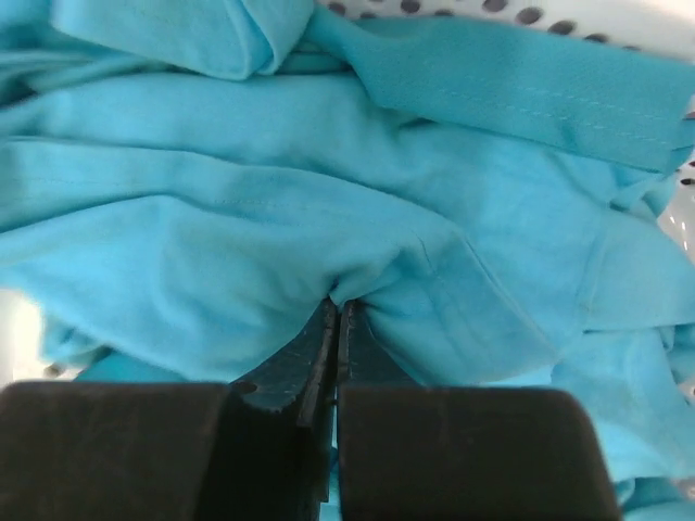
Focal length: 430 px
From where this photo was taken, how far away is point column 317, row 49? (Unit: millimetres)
136 millimetres
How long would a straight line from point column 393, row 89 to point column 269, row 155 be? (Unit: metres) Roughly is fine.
0.04 metres
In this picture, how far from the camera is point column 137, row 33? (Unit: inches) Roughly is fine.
5 inches
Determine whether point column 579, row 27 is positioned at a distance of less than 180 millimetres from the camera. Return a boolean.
true
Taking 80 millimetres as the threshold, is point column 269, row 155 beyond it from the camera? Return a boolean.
true
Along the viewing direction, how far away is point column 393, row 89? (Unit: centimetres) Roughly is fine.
13 centimetres
